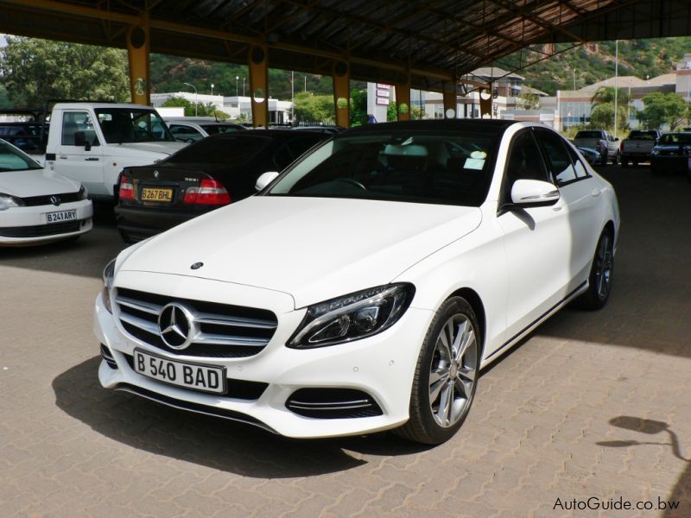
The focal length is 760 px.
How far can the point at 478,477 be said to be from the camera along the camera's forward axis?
3.43 metres

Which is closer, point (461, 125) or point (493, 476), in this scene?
point (493, 476)

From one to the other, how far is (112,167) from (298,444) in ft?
28.6

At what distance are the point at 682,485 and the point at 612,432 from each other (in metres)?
0.60

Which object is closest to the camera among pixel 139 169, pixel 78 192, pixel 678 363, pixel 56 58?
pixel 678 363

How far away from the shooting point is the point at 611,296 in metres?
6.95

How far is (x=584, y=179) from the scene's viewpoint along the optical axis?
19.9 feet

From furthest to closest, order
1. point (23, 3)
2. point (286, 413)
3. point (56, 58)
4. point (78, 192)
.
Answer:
point (56, 58)
point (23, 3)
point (78, 192)
point (286, 413)

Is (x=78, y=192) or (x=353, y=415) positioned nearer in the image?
(x=353, y=415)

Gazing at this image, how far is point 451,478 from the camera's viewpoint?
3.41 meters

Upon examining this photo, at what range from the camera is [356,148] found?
5.21m

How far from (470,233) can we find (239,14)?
877 inches

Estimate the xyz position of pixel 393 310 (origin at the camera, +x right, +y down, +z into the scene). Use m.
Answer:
(0.21, 0.22, 3.33)

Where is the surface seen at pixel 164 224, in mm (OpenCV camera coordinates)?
(-1808, -350, 7637)

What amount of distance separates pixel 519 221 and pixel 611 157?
3781 centimetres

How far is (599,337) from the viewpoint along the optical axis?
5648 mm

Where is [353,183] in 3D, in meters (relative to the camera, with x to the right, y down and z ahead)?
(0.05, -0.48, 4.87)

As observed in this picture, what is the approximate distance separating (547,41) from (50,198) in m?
35.1

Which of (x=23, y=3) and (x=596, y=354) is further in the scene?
(x=23, y=3)

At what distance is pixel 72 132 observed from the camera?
12.1 metres

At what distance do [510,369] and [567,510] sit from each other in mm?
1797

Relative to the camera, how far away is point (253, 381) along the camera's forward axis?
3.25 metres

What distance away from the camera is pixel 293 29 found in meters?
27.7
